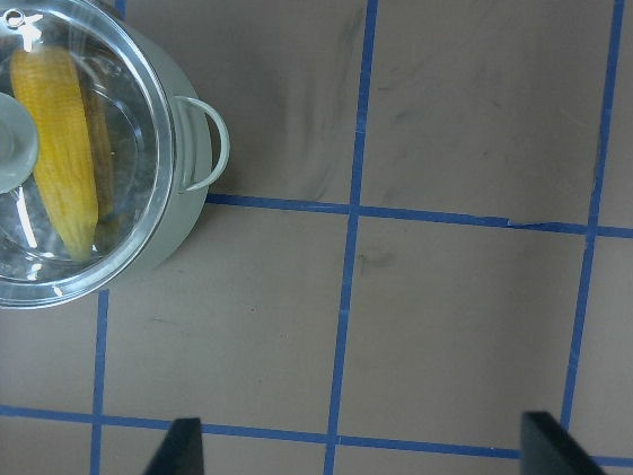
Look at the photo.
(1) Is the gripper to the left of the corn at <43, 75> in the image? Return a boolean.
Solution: False
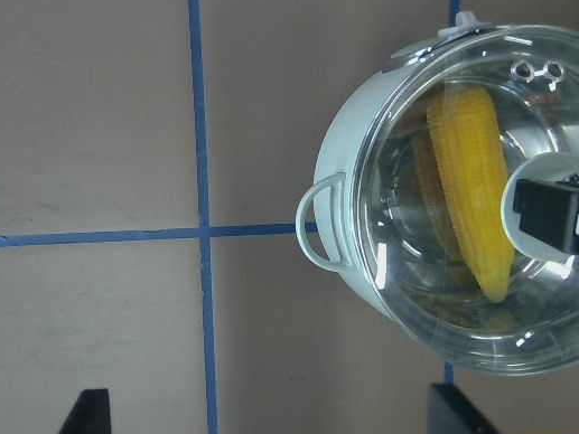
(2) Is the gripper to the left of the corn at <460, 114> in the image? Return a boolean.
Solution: True
